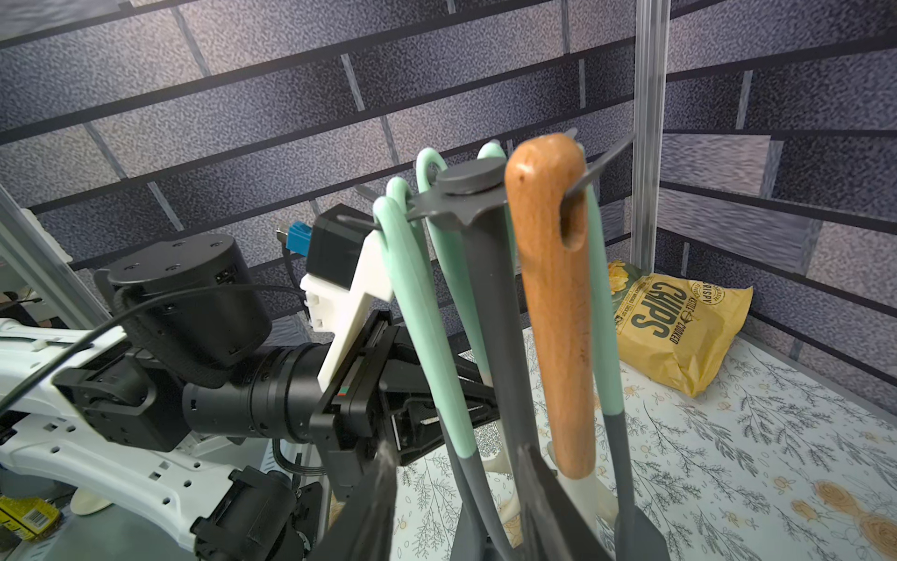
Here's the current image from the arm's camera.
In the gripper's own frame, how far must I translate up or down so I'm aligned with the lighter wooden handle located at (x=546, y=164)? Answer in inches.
3.1 inches up
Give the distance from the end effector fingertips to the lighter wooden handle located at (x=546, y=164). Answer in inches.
About 3.3 inches
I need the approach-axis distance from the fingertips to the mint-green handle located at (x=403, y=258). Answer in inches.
About 1.4 inches
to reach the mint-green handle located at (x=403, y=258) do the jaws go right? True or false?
False
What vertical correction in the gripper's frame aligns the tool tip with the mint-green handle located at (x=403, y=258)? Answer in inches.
1.9 inches up
